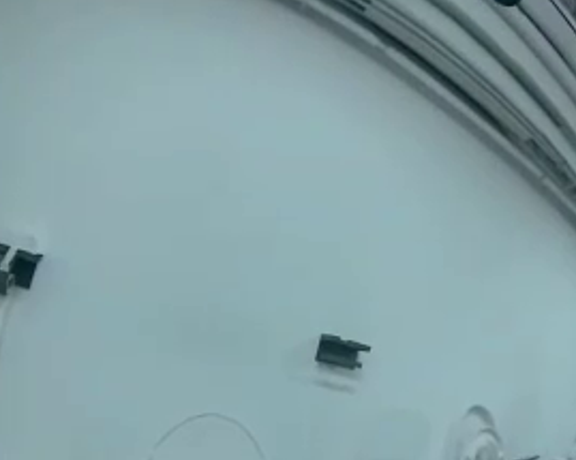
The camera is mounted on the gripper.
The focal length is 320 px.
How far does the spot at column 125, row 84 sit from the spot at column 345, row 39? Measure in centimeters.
102.2 cm or so.
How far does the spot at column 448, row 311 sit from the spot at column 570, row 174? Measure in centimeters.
150.0 cm or so.
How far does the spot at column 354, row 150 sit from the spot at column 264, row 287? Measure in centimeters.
70.5 cm or so.
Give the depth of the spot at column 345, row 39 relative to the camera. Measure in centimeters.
Roughly 157.7 cm.
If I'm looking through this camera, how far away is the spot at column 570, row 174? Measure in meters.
It's about 1.789 m away.
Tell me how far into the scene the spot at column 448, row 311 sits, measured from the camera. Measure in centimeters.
Close to 133.6 cm.
